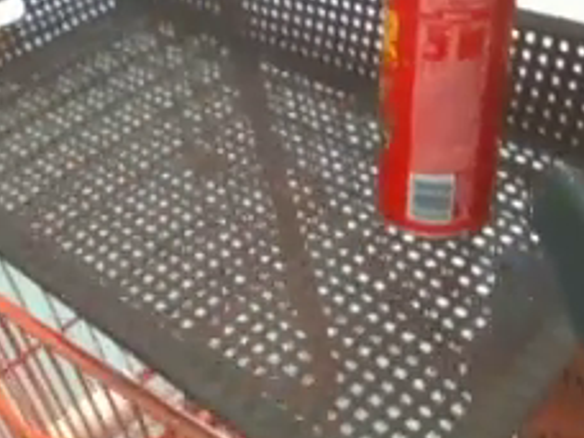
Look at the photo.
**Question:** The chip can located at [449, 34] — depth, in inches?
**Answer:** 16.8 inches

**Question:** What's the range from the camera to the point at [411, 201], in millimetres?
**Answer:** 495 millimetres

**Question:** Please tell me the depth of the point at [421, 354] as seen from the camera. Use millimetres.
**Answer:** 450 millimetres

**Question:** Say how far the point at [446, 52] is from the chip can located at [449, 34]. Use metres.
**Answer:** 0.010 metres

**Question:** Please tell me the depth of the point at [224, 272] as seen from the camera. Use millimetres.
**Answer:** 502 millimetres

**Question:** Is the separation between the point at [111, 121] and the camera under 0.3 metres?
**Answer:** no

